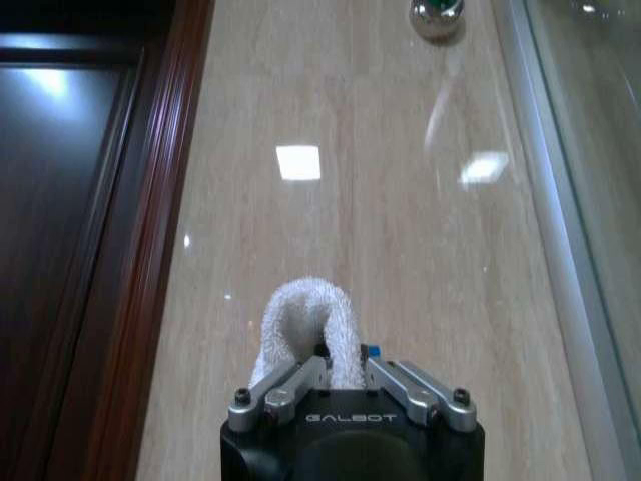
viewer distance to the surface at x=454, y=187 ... 458 mm
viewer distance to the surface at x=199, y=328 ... 409 mm
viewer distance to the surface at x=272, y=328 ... 182 mm
